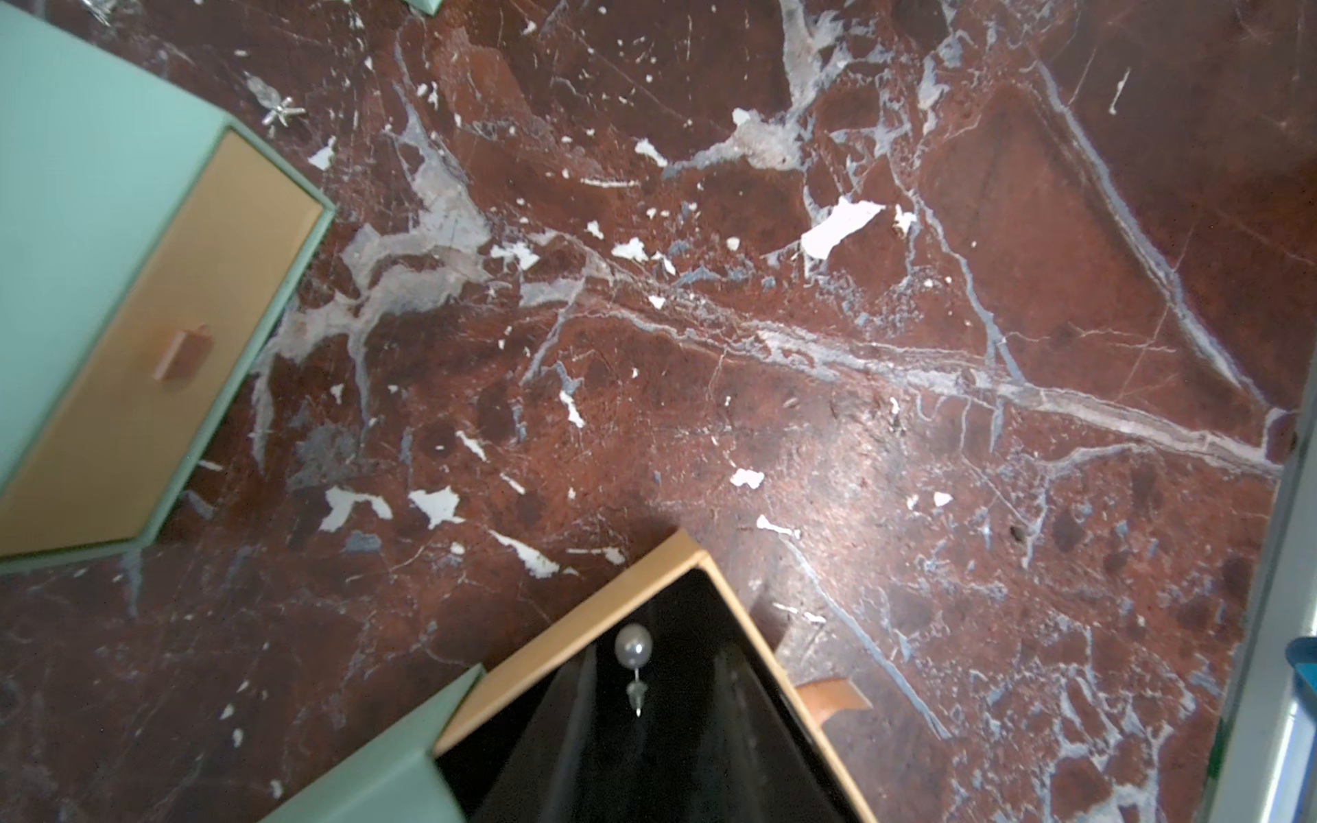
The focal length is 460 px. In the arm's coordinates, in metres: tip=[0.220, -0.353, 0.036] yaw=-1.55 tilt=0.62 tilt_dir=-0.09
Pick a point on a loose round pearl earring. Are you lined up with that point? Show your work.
Loose round pearl earring: pixel (632, 653)
Spot straight below the gripper: (655, 665)
Offset right in the picture ≈ -0.005 m
Offset up in the picture ≈ 0.003 m
Picture right, in the arm's axes = (cos(yaw), sin(yaw)) = (cos(-1.55), sin(-1.55)) = (0.021, -1.000)
Picture up, in the arm's axes = (-sin(yaw), cos(yaw)) = (1.000, 0.021)
Move = offset right * picture right + offset up * picture up = -0.005 * (0.021, -1.000) + 0.003 * (1.000, 0.021) = (0.003, 0.005) m
New position = tip + move = (0.220, -0.353) + (0.003, 0.005) = (0.223, -0.348) m
Length of the move = sqrt(0.003^2 + 0.005^2) = 0.006 m
Lined up (within 0.02 m)? 0.006 < 0.02, so yes
